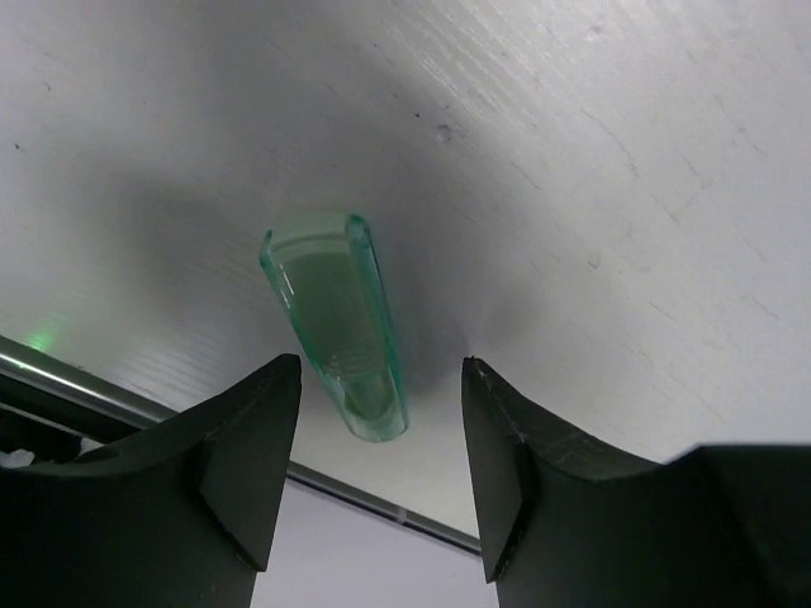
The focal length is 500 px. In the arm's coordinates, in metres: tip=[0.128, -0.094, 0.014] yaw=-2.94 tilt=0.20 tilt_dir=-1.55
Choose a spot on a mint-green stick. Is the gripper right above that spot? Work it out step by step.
Mint-green stick: at (336, 318)
Going straight down, the gripper lands at: (378, 364)
Offset right in the picture ≈ -0.010 m
Offset up in the picture ≈ 0.022 m
Picture right, in the arm's axes = (cos(yaw), sin(yaw)) = (cos(-2.94), sin(-2.94)) = (-0.980, -0.200)
Picture up, in the arm's axes = (-sin(yaw), cos(yaw)) = (0.200, -0.980)
Move = offset right × picture right + offset up × picture up = -0.010 × (-0.980, -0.200) + 0.022 × (0.200, -0.980) = (0.014, -0.020) m
New position = tip + move = (0.128, -0.094) + (0.014, -0.020) = (0.142, -0.114) m
Length of the move = √(0.014² + (-0.020)²) = 0.024 m
Lined up (within 0.02 m)? 0.024 ≥ 0.02, so no
